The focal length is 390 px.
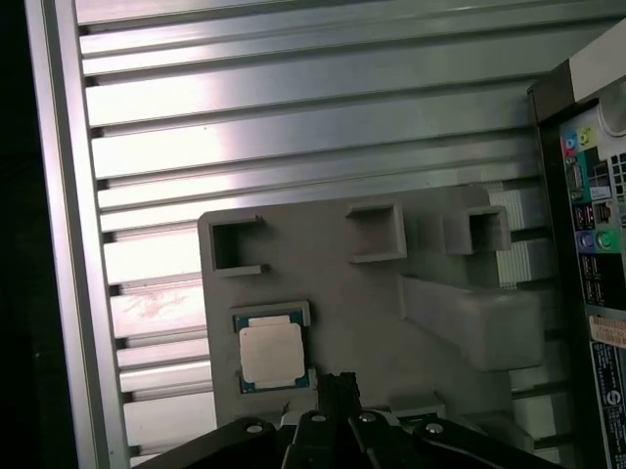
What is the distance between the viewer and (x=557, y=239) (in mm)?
278

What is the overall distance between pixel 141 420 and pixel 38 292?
1.06m

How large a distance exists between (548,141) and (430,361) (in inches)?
7.17

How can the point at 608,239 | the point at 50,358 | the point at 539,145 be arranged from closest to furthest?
the point at 608,239
the point at 539,145
the point at 50,358

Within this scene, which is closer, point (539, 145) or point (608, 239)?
point (608, 239)

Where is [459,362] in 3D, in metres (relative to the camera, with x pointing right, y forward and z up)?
(0.109, 0.286, -0.091)

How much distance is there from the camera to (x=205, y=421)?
0.28 m

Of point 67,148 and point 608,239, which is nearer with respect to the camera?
point 608,239

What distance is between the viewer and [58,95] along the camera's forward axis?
0.948 ft

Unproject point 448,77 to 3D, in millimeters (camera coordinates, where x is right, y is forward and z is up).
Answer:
(105, 297, 125)

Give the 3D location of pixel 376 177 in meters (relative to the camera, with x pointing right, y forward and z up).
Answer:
(0.049, 0.295, 0.047)

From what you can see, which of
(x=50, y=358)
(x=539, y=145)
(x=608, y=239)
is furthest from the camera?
(x=50, y=358)

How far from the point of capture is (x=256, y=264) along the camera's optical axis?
0.932 feet

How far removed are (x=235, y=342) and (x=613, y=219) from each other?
0.866ft

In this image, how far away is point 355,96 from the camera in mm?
295

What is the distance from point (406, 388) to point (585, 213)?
0.578 feet

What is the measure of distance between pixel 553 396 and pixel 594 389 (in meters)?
0.03

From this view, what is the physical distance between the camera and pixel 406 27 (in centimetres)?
29.8

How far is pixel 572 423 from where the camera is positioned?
11.49 inches

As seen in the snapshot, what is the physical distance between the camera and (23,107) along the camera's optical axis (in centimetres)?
110.6

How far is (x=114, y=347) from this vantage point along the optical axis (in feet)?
0.94

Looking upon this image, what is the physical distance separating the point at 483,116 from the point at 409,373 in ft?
0.67
